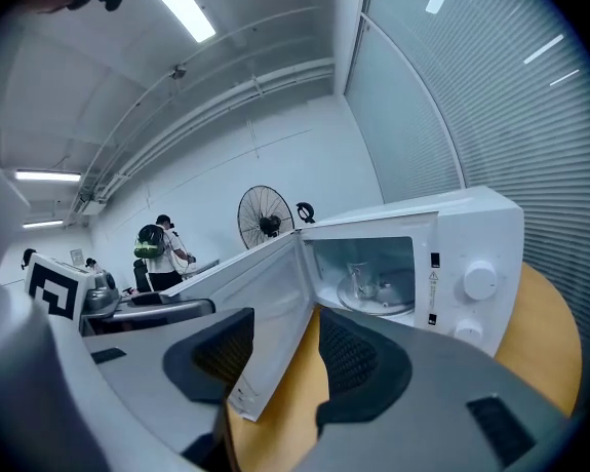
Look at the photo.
How far does the surface at (201, 133) lie from the point of view of this shot? Roughly is fine. Don't use digits.
Answer:
Two hundred six centimetres.
How far off is the surface at (230, 107) from whoever took this picture? Roughly is fine. Don't use digits.
Answer:
One hundred sixty-one centimetres.
How far off is the surface at (325, 181) from whoever took this picture? Roughly is fine. Don't use digits.
Answer:
One hundred ninety-two centimetres.
is the camera less than 7 centimetres away from the surface at (324, 345)
Return a boolean.
Answer:
False
